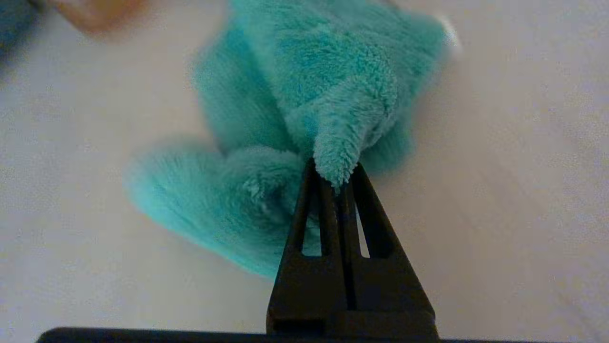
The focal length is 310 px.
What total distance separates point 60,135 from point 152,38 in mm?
109

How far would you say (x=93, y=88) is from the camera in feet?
0.823

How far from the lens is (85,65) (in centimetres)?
26.3

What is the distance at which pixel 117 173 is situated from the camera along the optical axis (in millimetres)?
213

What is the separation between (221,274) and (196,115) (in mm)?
116

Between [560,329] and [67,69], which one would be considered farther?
[67,69]

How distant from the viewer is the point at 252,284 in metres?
0.171

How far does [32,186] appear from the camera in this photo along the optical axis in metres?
0.217

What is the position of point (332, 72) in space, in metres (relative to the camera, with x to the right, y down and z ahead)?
(0.013, -0.051, 0.154)

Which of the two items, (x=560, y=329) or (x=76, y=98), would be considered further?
(x=76, y=98)

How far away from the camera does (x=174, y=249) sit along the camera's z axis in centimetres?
18.1

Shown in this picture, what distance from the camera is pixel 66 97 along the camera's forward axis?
9.83 inches

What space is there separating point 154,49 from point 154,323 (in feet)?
0.711

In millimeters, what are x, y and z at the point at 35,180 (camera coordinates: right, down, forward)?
(-194, 4, 220)

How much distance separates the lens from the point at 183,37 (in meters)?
0.265

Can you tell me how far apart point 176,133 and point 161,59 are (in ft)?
0.267

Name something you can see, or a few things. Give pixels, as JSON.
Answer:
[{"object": "fluffy turquoise cloth", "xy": [304, 95]}]
